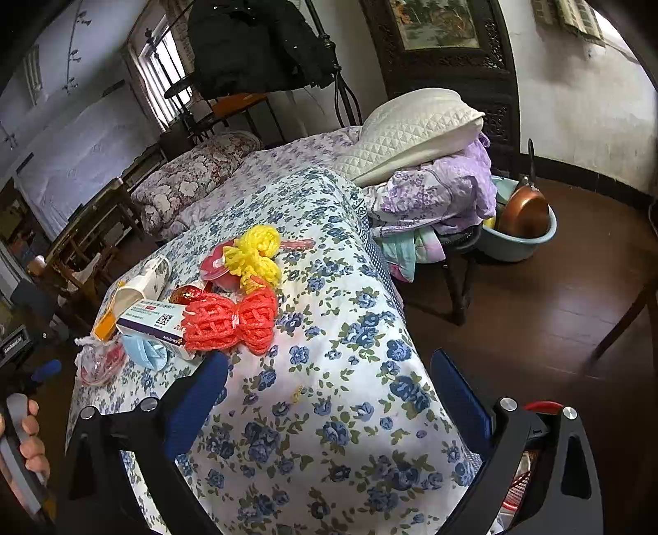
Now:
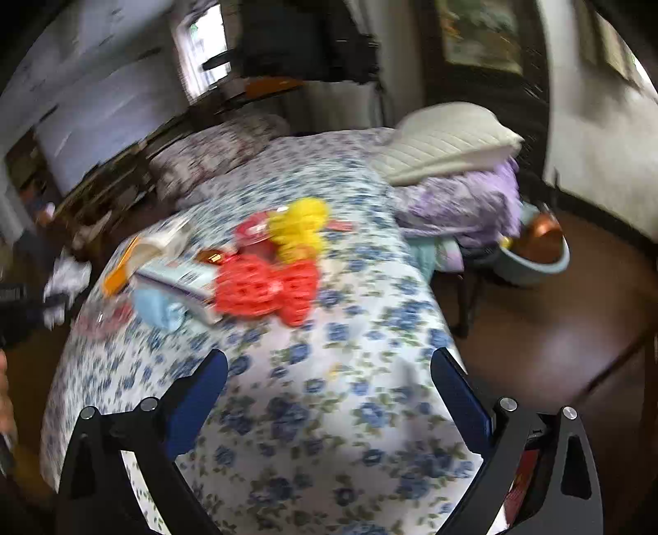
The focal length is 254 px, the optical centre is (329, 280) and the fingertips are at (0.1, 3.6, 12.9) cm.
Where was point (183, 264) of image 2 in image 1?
[158, 307]
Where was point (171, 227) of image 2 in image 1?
[148, 268]
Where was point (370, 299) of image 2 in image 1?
[328, 318]
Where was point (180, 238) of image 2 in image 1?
[157, 278]
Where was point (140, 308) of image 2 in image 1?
[129, 351]
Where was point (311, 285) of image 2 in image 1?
[265, 315]
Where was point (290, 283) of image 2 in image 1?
[246, 316]
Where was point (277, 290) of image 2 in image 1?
[236, 324]
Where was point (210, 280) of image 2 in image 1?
[180, 321]
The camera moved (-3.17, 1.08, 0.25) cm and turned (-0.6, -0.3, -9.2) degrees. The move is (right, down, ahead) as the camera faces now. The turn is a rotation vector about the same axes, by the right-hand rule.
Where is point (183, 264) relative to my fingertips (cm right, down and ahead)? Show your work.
Same point in image 1: (158, 307)
Lens distortion: too large to triangulate
Depth by eye ≈ 18.5 cm
Right of the camera ≈ -12.1 cm
Down from the camera ≈ -1.3 cm
From the fingertips = (right, down, depth) − fingertips = (-12.1, -1.3, 18.5) − (0.1, 3.6, 12.9) = (-12.2, -4.9, 5.6) cm
Would the fingertips close on that exact spot? no
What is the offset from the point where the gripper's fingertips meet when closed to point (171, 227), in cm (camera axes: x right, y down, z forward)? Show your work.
Same point in image 1: (148, 268)
Lens distortion: too large to triangulate
Depth by eye ≈ 24.2 cm
Right of the camera ≈ -17.8 cm
Down from the camera ≈ -6.0 cm
From the fingertips = (right, down, depth) − fingertips = (-17.8, -6.0, 24.2) − (0.1, 3.6, 12.9) = (-17.9, -9.6, 11.3) cm
Would the fingertips close on that exact spot? no
